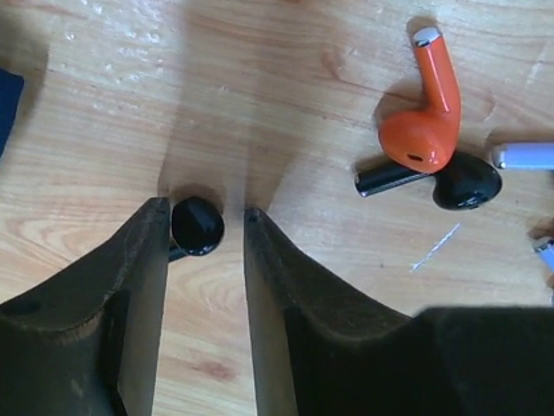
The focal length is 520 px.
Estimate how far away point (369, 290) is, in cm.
16.3
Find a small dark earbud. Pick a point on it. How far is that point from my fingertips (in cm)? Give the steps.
Where the fingertips would meet: pixel (202, 213), depth ≈ 14.9 cm
Small dark earbud: pixel (195, 218), depth ≈ 14.8 cm
Ahead = object depth − fingertip depth = 14.8 − 14.9 = -0.1 cm
Right of the fingertips ≈ -0.2 cm
Down from the fingertips ≈ 0.1 cm
Distance = √(ahead² + right² + down²) = √((-0.1)² + (-0.2)² + 0.1²) = 0.2 cm
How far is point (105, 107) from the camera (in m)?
0.136
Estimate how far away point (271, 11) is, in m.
0.112
